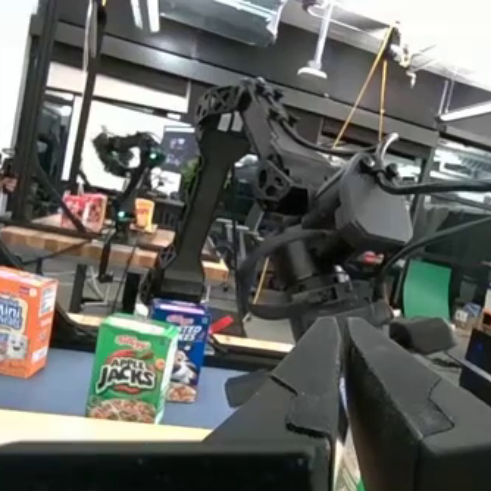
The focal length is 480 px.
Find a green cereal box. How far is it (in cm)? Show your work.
Location: (135, 352)
Opposite edges: (95, 363), (170, 376)
Size in pixels = √((170 - 95)² + (376 - 363)²) = 76 px
True size ≈ 7.7 cm
Distance = focal length × true size / size in pixels = 480 × 7.7 / 76 = 48.6 cm
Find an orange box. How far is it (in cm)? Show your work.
Location: (21, 291)
Opposite edges: (9, 375), (24, 271)
Size in pixels = √((24 - 9)² + (375 - 271)²) = 105 px
True size ≈ 12.8 cm
Distance = focal length × true size / size in pixels = 480 × 12.8 / 105 = 58.5 cm
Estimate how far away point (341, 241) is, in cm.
35.6
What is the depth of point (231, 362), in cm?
76.9
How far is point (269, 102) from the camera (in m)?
0.510
